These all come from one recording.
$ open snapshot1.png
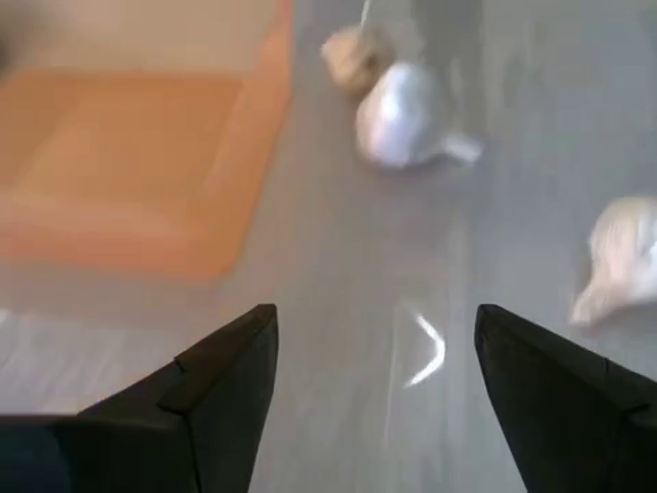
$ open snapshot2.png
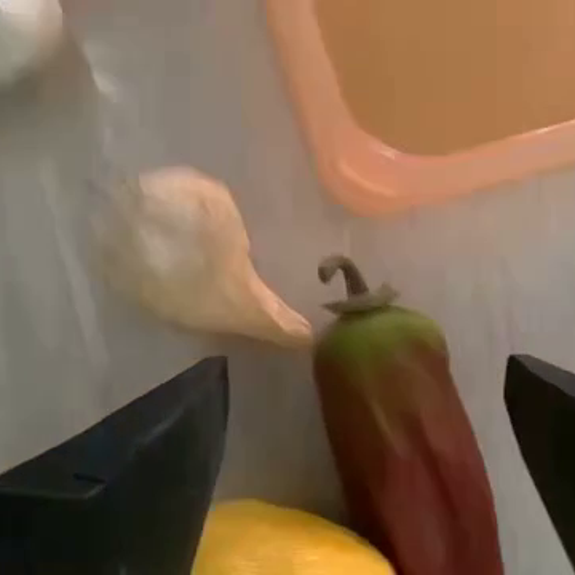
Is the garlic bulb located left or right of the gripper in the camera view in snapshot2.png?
left
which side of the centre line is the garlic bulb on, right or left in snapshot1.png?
right
